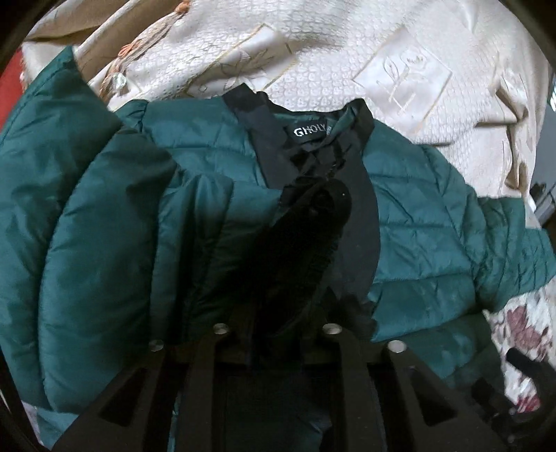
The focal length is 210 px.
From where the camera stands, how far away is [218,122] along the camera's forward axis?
0.164 metres

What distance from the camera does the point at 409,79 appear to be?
0.669 feet

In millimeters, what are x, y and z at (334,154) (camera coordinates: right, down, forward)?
(51, -71, 180)

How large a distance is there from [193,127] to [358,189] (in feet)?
0.508

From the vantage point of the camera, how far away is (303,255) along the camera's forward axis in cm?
9.1

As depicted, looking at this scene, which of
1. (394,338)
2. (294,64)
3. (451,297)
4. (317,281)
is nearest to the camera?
(317,281)

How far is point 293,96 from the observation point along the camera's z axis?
0.215m

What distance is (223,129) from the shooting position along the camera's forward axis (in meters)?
0.164

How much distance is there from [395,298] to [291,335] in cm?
10.8

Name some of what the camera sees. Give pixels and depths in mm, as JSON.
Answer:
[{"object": "cream bedspread", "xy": [348, 70], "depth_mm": 210}]

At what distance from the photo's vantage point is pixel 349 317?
13.0 cm

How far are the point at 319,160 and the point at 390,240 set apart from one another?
0.096 metres

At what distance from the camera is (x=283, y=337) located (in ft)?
0.278

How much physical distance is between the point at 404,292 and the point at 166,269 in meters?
0.174

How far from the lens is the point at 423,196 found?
18.4 cm

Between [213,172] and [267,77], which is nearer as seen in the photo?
[213,172]

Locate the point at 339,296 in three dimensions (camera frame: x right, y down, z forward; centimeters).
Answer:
(4.2, 4.4, 13.9)

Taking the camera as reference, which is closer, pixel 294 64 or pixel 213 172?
pixel 213 172
